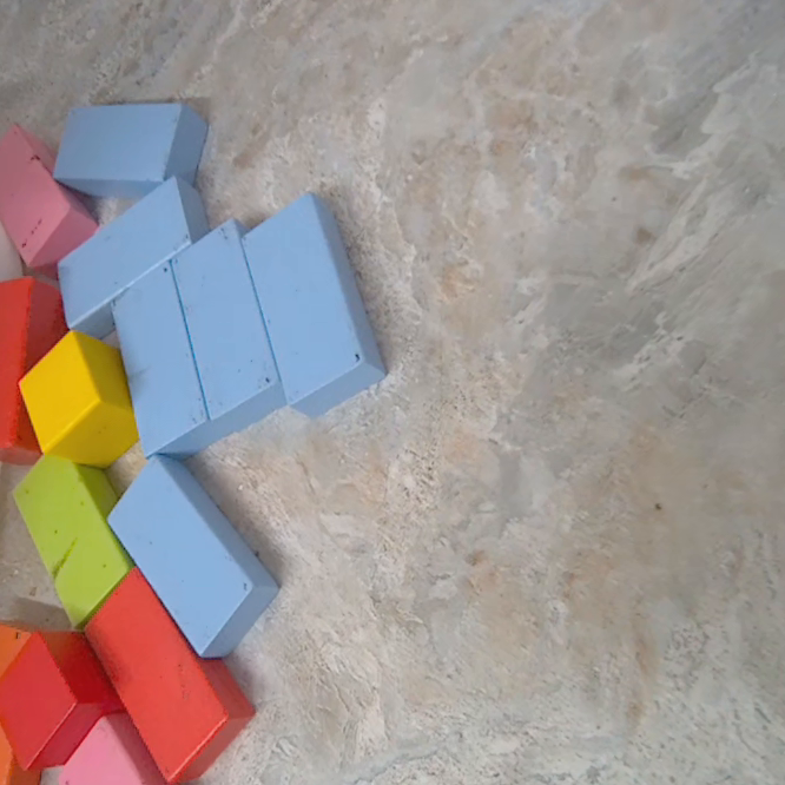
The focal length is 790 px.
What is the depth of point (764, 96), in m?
0.211
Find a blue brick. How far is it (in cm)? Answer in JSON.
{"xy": [132, 144], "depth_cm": 30.2}
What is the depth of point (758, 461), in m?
0.196
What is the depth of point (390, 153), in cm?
26.4
